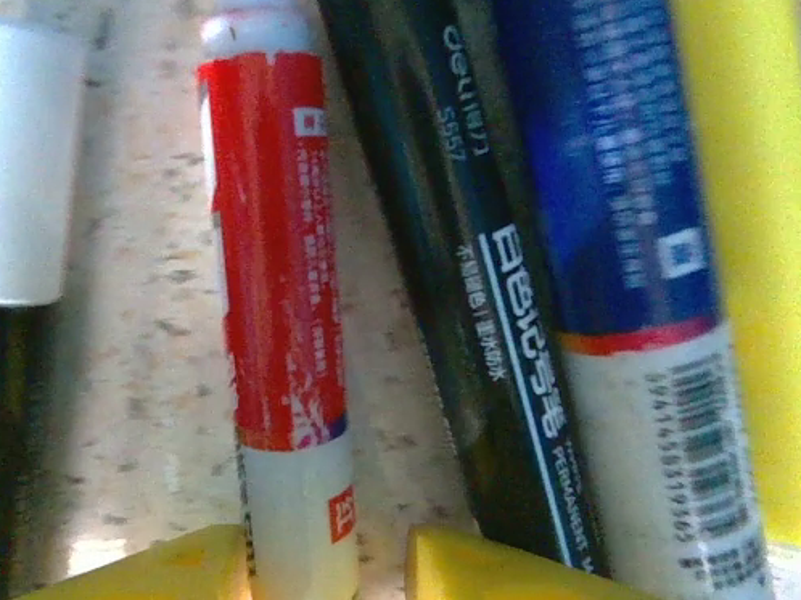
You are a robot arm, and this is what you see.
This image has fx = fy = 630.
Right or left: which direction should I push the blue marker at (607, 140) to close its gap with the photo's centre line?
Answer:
left
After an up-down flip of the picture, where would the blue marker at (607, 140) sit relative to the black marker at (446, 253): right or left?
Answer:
right
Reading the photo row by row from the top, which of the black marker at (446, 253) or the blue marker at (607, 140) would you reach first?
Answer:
the blue marker
